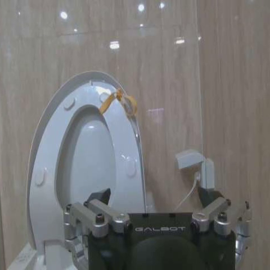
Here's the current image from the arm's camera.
Give me the depth of the spot at pixel 263,88.
414 mm

Need depth of the lid at 87,90 from the camera.
658 mm

Does the camera see the spot at pixel 259,40 from a shorter distance than the spot at pixel 96,174?
Yes

What depth does the camera see the spot at pixel 264,89 at?
410 mm

How far from the camera would you say the spot at pixel 129,13 is?
917 mm

Estimate how far from the lens the spot at pixel 95,143 is.
660 mm

